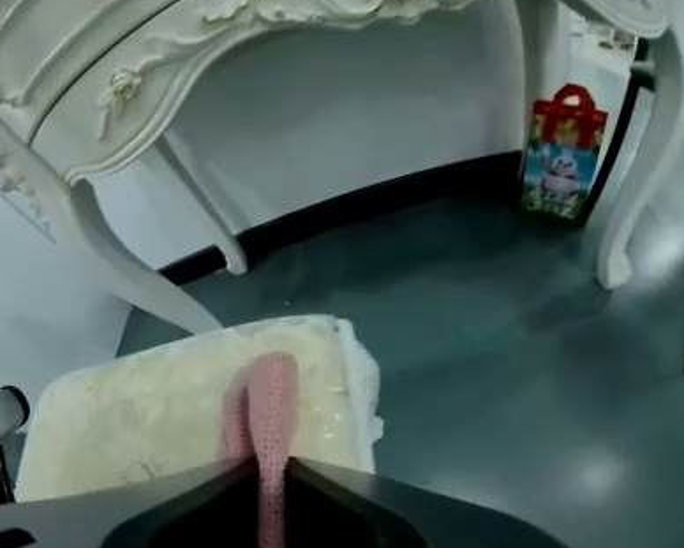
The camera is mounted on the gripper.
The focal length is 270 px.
* **the seat at pixel (134, 411) depth (from camera) (cm):** 11.7
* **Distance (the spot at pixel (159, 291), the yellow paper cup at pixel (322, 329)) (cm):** Not visible
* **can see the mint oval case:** No
* **lens-to-spot at pixel (508, 274) distance (cm):** 61.6
